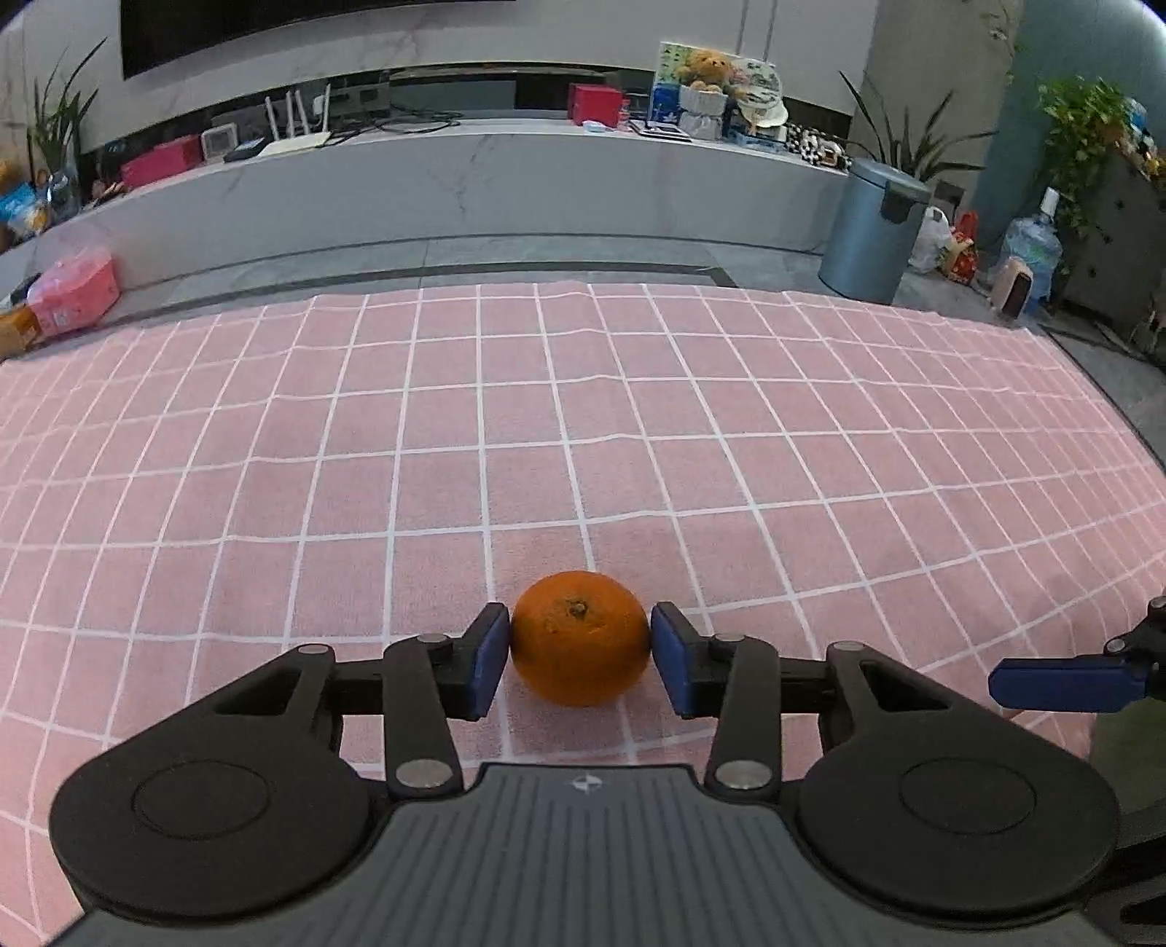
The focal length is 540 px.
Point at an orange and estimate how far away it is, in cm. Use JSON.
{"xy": [581, 639], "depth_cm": 14.9}
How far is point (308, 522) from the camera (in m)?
0.209
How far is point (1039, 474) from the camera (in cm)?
27.8
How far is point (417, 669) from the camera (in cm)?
9.7
